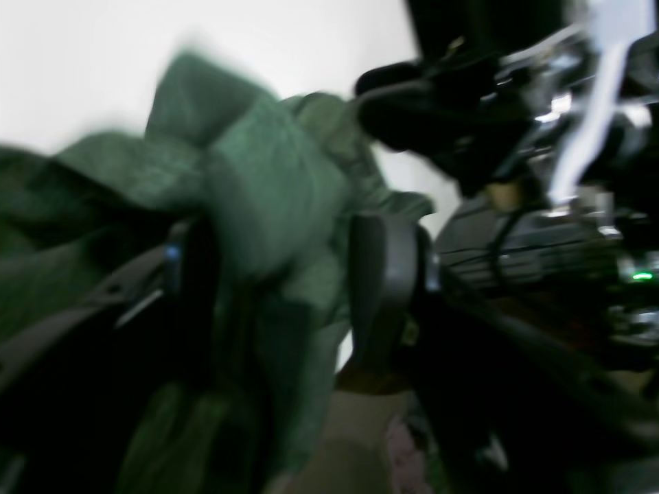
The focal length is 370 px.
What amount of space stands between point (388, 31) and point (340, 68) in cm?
17.7

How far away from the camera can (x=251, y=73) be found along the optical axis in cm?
25.2

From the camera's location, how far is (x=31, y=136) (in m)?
0.133

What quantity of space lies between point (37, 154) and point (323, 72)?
0.260 m

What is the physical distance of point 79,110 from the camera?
15.1 cm

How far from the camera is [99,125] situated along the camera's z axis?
15.8 centimetres

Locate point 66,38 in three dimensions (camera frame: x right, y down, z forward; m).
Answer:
(-0.114, -0.091, 0.151)

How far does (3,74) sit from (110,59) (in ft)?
0.161

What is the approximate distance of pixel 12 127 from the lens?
0.129 m

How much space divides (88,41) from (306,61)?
0.620 feet

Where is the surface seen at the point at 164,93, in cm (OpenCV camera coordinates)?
(-8.4, -7.8, 18.2)

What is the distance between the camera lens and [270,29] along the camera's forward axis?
10.97 inches

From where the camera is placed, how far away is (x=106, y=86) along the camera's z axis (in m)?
0.163

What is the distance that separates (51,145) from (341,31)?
0.324 m

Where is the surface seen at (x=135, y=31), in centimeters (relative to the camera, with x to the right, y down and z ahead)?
(-9.8, -11.0, 18.1)

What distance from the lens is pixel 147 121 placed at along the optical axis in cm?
17.6

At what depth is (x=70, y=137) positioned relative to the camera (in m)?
0.144
